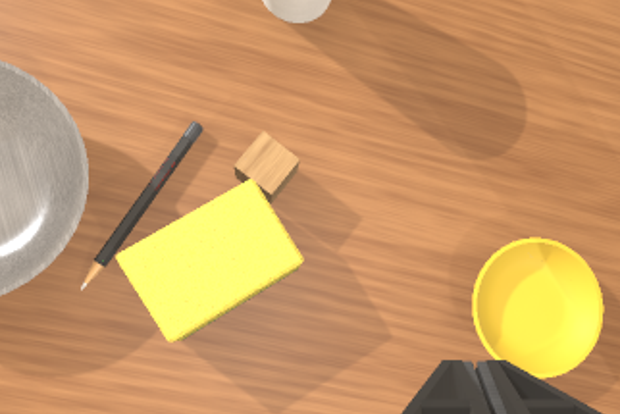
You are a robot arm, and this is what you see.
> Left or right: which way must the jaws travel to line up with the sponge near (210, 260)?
left
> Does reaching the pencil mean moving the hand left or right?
left
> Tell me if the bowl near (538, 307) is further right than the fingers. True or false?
true
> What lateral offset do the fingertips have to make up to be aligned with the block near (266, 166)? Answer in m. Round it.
left 0.07
